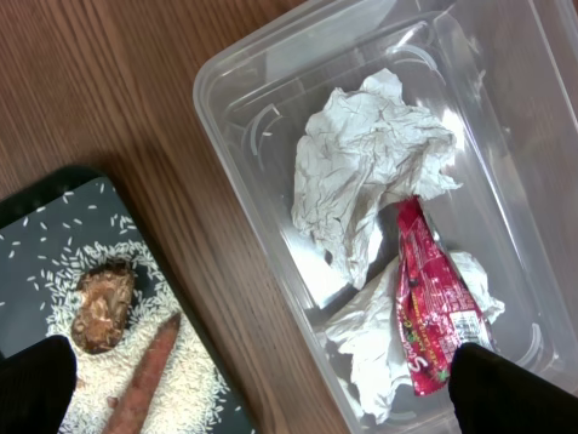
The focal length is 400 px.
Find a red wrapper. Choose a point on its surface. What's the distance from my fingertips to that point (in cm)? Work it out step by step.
Where the fingertips would meet: pixel (260, 358), depth ~ 9.5 cm
Red wrapper: pixel (441, 321), depth ~ 27.2 cm
Ahead = object depth - fingertip depth = 27.2 - 9.5 = 17.7 cm
Right of the fingertips ~ 12.4 cm
Down from the fingertips ~ 3.8 cm
Total distance = sqrt(ahead**2 + right**2 + down**2) = sqrt(17.7**2 + 12.4**2 + 3.8**2) = 21.9 cm
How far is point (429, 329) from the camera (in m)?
0.273
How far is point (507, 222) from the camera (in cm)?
30.6
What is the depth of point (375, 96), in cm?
27.1
